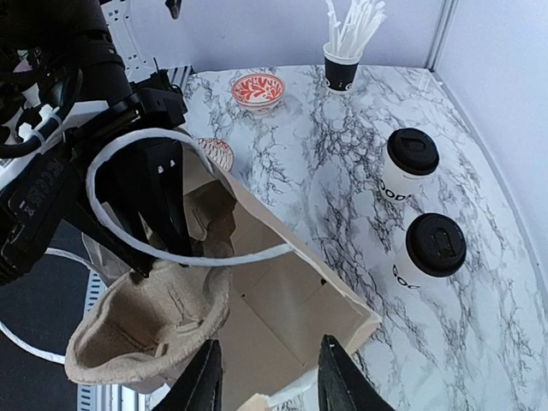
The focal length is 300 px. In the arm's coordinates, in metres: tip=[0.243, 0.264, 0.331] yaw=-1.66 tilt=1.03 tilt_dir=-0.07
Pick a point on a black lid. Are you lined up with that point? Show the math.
Black lid: pixel (434, 239)
Spot straight below the gripper: (274, 370)
Gap right in the picture ≈ 0.203 m
Gap up in the picture ≈ 0.133 m
Picture right, in the arm's axes = (cos(yaw), sin(yaw)) = (cos(-1.66), sin(-1.66)) = (-0.089, -0.996)
Picture up, in the arm's axes = (-sin(yaw), cos(yaw)) = (0.996, -0.089)
Move = gap right × picture right + gap up × picture up = 0.203 × (-0.089, -0.996) + 0.133 × (0.996, -0.089) = (0.114, -0.214) m
New position = tip + move = (0.243, 0.264) + (0.114, -0.214) = (0.357, 0.050) m
Length of the move = √(0.114² + (-0.214)²) = 0.242 m
Lined up (within 0.02 m)? 0.242 ≥ 0.02, so no
